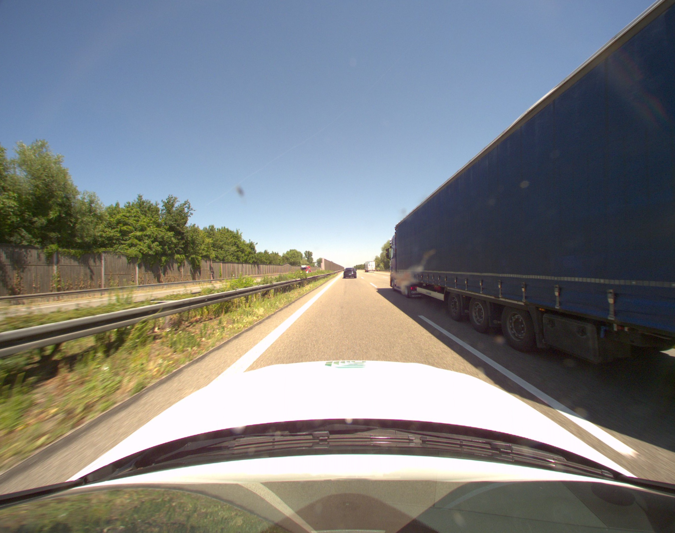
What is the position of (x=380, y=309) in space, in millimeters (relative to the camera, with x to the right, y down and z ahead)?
(1403, 1606, 9210)

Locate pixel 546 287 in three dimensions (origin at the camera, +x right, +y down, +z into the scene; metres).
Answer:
(3.04, 0.33, 3.76)

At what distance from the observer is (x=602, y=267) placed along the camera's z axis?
2935 mm

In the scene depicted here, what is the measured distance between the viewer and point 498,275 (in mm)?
4965

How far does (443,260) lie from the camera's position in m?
7.85

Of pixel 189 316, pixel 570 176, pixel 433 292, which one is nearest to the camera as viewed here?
pixel 570 176

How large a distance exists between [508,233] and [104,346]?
24.7 ft

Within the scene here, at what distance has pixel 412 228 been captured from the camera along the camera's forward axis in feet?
37.1

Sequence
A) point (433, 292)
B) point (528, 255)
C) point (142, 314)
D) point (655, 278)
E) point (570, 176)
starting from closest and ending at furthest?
1. point (655, 278)
2. point (570, 176)
3. point (528, 255)
4. point (142, 314)
5. point (433, 292)

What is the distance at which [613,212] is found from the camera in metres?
2.82

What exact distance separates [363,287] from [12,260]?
25764mm

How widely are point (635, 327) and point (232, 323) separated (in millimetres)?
7614

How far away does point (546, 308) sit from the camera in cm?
378

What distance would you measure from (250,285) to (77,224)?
24416mm

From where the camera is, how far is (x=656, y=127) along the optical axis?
2420 millimetres

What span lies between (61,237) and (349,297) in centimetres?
2634

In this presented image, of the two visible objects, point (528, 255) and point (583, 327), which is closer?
point (583, 327)

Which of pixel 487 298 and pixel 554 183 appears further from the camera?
pixel 487 298

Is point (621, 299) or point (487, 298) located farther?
point (487, 298)

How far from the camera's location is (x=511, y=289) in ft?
14.9

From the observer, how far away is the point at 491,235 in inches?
203

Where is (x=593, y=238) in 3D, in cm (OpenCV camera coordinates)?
(302, -32, 304)

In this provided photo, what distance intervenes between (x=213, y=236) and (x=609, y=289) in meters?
57.1
